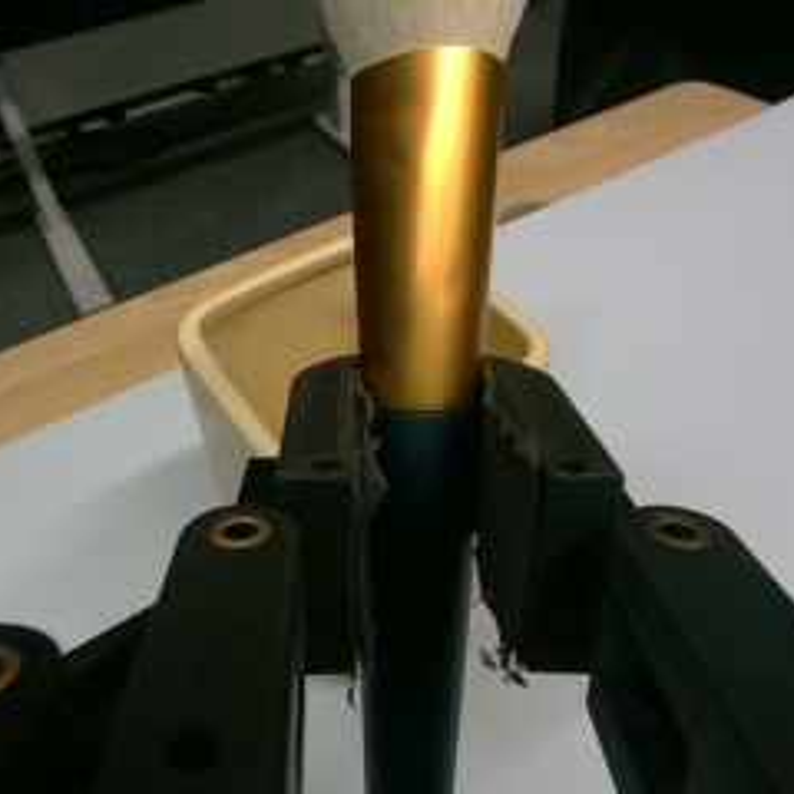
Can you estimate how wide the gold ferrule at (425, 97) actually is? 0.017 m.
